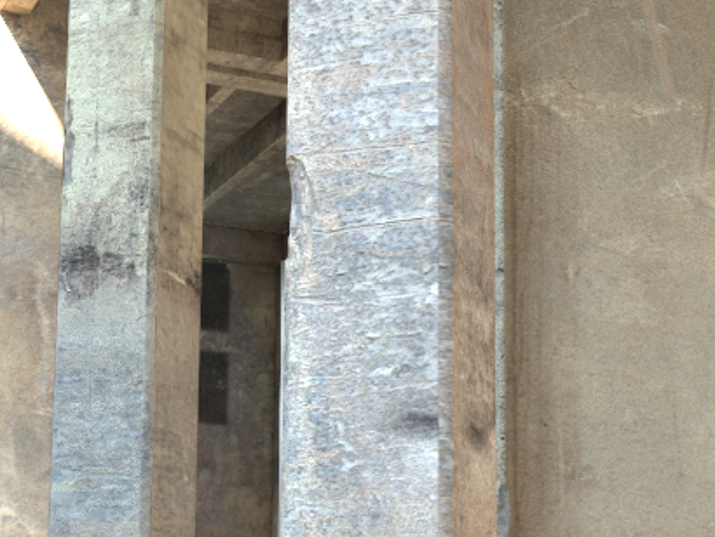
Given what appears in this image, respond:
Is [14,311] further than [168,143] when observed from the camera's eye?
Yes

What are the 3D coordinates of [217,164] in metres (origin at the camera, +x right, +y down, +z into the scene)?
(-2.26, -1.65, 25.14)

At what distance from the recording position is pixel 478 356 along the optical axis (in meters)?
2.88

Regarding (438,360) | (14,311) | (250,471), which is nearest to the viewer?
(438,360)

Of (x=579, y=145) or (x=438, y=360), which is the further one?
(x=579, y=145)

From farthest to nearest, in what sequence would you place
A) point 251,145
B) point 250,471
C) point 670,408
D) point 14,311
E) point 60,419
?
point 250,471 > point 251,145 > point 14,311 > point 60,419 > point 670,408

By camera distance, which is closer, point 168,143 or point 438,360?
point 438,360

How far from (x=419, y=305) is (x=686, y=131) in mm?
1541

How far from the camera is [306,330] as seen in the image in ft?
9.22

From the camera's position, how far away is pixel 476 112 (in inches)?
118

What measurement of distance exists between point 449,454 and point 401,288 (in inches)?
12.3

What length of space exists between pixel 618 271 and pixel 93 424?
1599mm

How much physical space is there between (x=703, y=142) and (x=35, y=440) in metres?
6.86

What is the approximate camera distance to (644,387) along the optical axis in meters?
3.79

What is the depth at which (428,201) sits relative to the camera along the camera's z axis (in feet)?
9.14

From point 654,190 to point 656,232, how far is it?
110mm

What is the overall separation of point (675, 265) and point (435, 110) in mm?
1314

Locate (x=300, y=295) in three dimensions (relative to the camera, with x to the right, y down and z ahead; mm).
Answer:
(-104, 51, 2832)

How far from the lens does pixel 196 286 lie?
4.73 m

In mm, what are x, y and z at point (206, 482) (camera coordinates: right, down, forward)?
(-2767, 3924, 27982)

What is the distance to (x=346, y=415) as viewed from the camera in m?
2.74

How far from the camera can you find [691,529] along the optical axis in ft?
12.3

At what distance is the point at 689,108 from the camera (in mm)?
4047
